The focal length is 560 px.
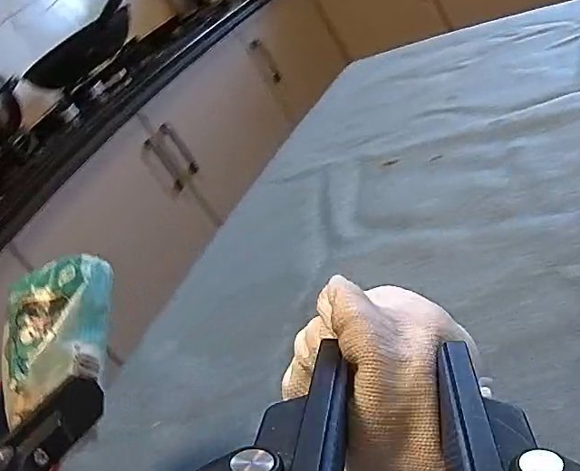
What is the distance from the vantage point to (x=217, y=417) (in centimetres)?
28.3

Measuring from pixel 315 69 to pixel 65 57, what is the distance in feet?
2.344

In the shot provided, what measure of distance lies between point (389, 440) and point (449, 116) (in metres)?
0.335

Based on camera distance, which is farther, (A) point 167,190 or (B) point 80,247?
(A) point 167,190

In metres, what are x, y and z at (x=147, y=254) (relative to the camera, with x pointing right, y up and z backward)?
(-0.289, -0.040, -1.095)

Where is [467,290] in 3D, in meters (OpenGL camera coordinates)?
(0.084, -0.027, -0.255)

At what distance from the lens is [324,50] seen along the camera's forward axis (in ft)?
5.254

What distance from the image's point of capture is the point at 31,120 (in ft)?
4.629

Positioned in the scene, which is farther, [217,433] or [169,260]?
[169,260]

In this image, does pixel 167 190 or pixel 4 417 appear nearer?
pixel 4 417

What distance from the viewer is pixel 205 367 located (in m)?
0.322

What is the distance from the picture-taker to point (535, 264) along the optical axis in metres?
0.241

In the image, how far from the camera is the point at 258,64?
1391 millimetres

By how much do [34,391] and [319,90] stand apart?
1.467 meters

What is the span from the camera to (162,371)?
341 mm

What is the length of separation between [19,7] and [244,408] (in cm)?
158.6

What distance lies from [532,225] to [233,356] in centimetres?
18.1

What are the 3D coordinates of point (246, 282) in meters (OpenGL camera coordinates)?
(-0.029, -0.031, -0.372)

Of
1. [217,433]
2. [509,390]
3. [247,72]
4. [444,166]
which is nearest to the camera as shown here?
[509,390]

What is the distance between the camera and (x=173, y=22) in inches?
70.63

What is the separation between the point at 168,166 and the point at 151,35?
2.597 feet

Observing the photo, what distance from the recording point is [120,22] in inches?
49.37

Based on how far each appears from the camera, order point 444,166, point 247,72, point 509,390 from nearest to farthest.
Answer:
1. point 509,390
2. point 444,166
3. point 247,72
